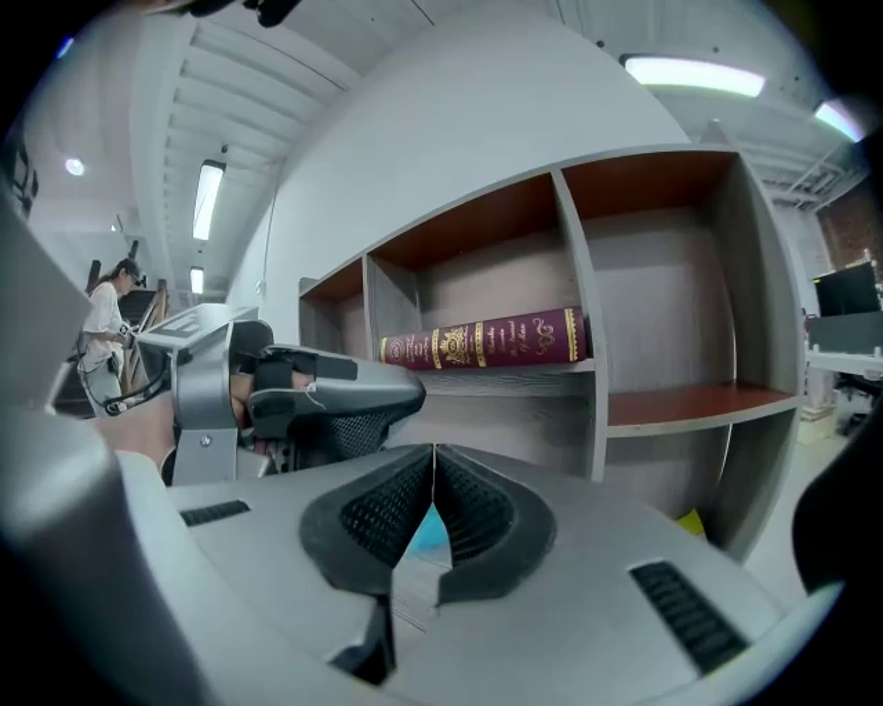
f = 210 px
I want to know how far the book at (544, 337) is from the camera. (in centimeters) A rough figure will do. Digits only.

16

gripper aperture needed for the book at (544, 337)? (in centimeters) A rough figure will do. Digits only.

4

